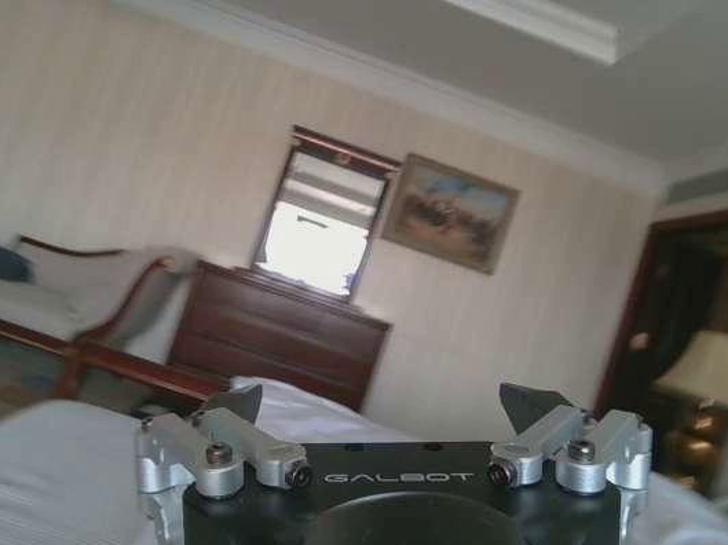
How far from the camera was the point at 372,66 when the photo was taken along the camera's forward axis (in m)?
3.575

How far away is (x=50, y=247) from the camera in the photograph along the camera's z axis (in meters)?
3.285

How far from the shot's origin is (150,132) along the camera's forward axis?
3.434 m

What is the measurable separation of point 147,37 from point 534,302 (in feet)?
10.016

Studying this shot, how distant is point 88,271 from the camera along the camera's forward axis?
10.597ft

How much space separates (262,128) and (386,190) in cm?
89.7

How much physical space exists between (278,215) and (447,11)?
1.545 m

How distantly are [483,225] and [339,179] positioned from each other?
100.3cm

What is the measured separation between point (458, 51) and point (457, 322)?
65.72 inches

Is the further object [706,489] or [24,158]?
[24,158]

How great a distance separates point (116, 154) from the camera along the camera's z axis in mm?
3408

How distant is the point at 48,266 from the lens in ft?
10.590

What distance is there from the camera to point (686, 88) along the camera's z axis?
279.1 cm

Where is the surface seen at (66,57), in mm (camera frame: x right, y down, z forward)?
(-1883, -1365, 3383)

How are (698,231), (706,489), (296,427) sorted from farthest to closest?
(698,231)
(706,489)
(296,427)

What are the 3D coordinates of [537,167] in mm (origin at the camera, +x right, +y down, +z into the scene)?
(1167, -709, 3677)

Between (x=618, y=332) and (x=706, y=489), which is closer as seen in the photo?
(x=706, y=489)

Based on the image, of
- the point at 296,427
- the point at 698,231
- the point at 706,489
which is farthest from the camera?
the point at 698,231

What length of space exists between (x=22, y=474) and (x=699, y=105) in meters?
3.327

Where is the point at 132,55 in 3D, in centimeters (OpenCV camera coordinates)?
(-147.8, -138.7, 342.8)

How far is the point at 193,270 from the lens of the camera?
2.997m

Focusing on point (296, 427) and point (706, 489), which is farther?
point (706, 489)

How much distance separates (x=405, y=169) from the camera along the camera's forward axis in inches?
141.12
